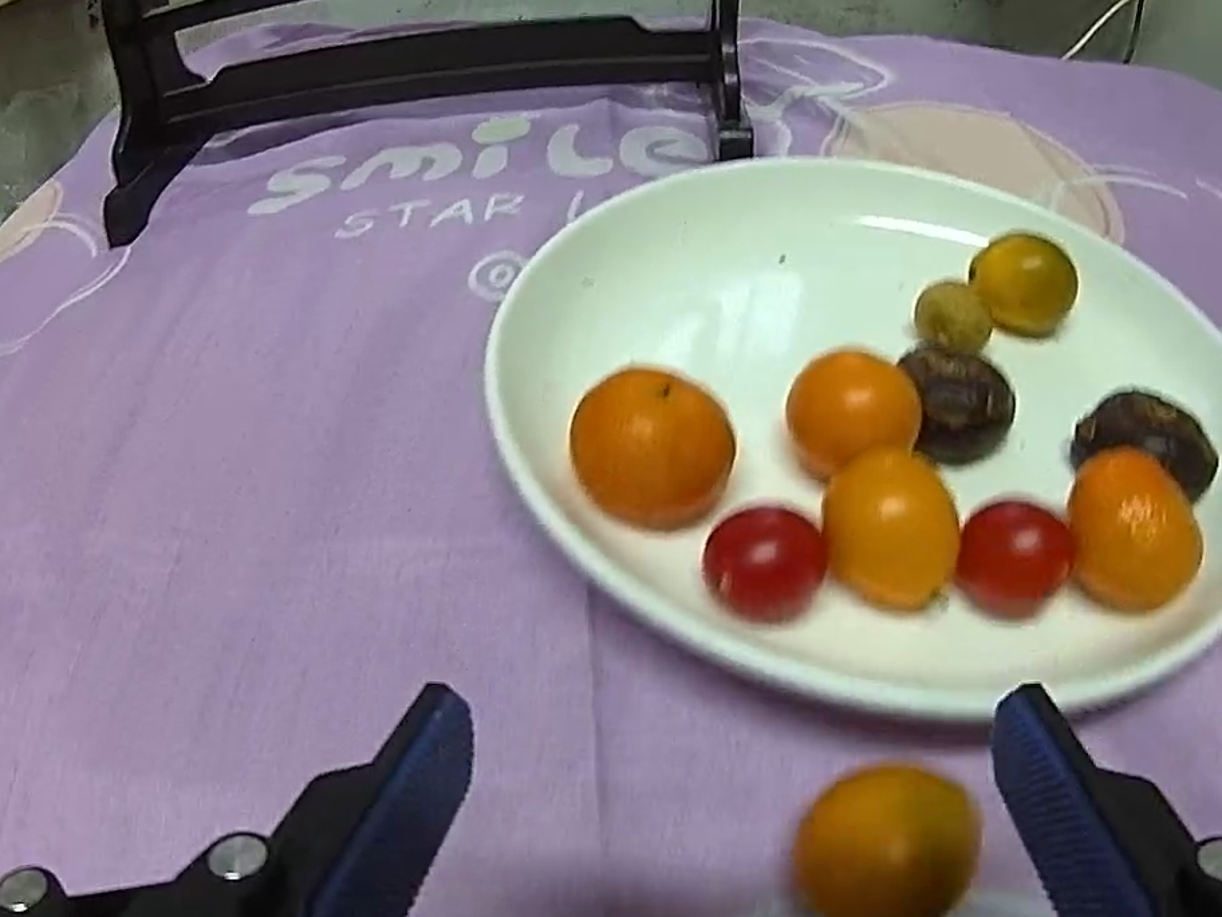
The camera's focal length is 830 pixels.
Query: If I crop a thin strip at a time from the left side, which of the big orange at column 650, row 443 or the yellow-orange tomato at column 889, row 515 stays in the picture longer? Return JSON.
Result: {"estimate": "the yellow-orange tomato"}
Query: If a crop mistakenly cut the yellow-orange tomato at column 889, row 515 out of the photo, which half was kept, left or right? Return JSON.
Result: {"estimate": "left"}
